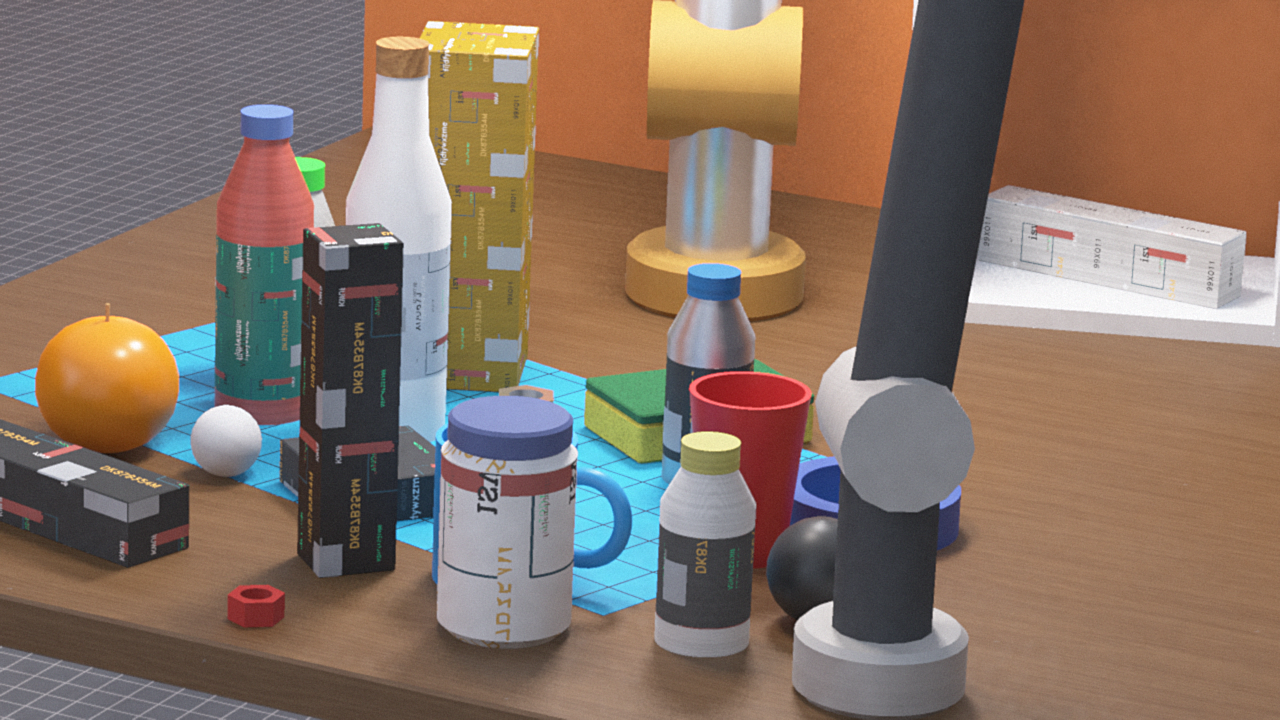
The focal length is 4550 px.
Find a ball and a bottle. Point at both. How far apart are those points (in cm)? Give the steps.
Ball: at (226, 441), depth ≈ 253.0 cm
Bottle: at (261, 271), depth ≈ 261.4 cm
Difference in the image plane ≈ 9.7 cm
Depth difference = 261.4 - 253.0 = 8.4 cm
Straight-line distance = sqrt(difference in the image plane^2 + depth difference^2) = sqrt(9.7^2 + 8.4^2) = 12.8 cm
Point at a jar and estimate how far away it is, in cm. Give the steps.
Location: (507, 522)
Edges: (504, 647), (511, 396)
Size in pixels = sqrt((511 - 504)^2 + (647 - 396)^2) = 251 px
Physical size ≈ 12.8 cm
Distance from the camera = focal length * physical size / size in pixels = 4550 * 12.8 / 251 = 232.0 cm
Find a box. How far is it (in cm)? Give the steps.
Location: (1113, 247)
Edges: (1106, 286), (1121, 207)
Size in pixels = sqrt((1121 - 1106)^2 + (286 - 207)^2) = 80 px
Physical size ≈ 5.3 cm
Distance from the camera = focal length * physical size / size in pixels = 4550 * 5.3 / 80 = 301.4 cm
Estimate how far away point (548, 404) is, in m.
2.328
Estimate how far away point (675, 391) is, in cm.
255.3
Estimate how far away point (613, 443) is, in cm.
262.7
